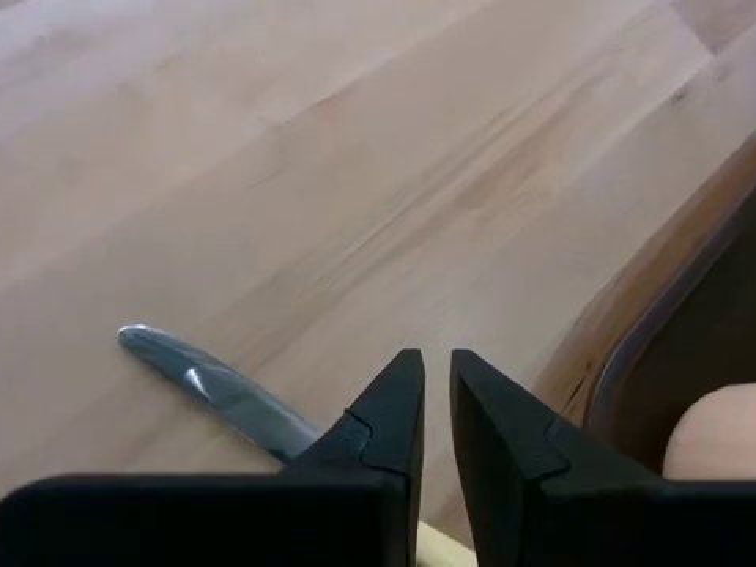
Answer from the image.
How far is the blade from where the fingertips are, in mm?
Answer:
86
